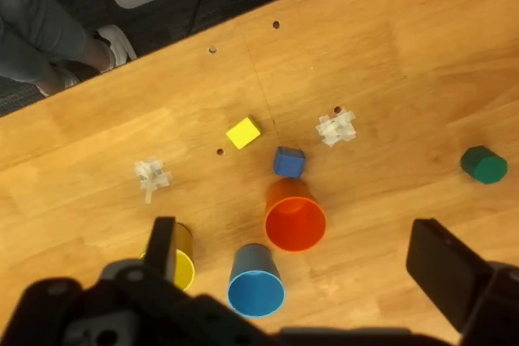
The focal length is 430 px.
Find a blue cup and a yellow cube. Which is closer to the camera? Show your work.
Blue cup: pixel (256, 293), depth ≈ 63.0 cm
Yellow cube: pixel (245, 131), depth ≈ 54.1 cm
Depths: 54.1 < 63.0
Closer to the camera: yellow cube
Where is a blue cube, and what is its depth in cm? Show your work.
Pixel: (290, 156)
Opposite edges: (274, 160), (304, 165)
Apparent size = √((304 - 274)² + (165 - 160)²) = 30 px
Actual size ≈ 3.9 cm
Depth = focal length · actual size / apparent size = 430 · 3.9 / 30 = 55.9 cm
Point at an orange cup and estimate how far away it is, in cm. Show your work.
Pixel: (295, 217)
Opposite edges: (292, 251), (298, 180)
Apparent size = √((298 - 292)² + (251 - 180)²) = 71 px
Actual size ≈ 9.5 cm
Depth = focal length · actual size / apparent size = 430 · 9.5 / 71 = 57.5 cm
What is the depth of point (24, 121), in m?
0.583
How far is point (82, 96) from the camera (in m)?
0.565
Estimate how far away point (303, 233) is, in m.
0.575
